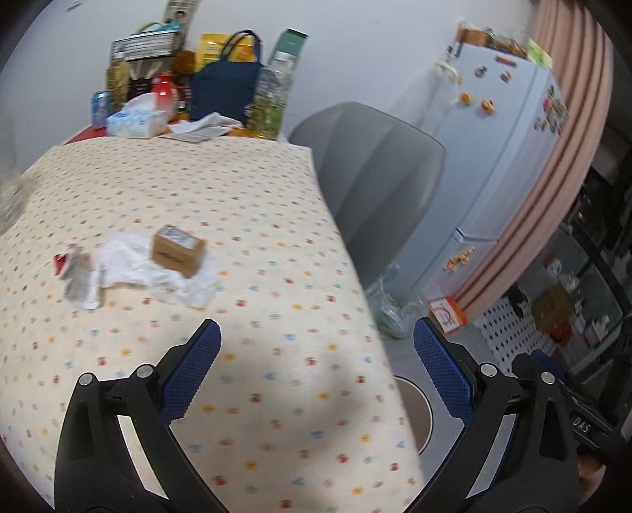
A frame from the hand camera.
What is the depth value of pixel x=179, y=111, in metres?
0.566 m.

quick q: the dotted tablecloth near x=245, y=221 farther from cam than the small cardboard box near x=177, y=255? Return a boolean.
True

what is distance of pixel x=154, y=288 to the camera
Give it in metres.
0.186 m.

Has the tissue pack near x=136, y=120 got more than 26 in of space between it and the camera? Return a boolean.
False

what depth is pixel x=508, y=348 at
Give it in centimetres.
129.4 cm.

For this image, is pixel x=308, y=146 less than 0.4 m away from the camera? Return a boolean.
False

